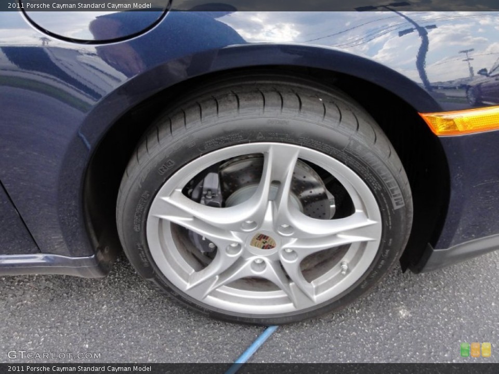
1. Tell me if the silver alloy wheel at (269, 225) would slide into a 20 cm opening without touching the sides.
No
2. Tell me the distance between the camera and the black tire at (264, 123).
Roughly 114 cm.
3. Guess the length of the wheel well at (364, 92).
About 74 cm.
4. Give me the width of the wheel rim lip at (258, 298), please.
Just about 51 cm.
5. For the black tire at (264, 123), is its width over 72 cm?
No
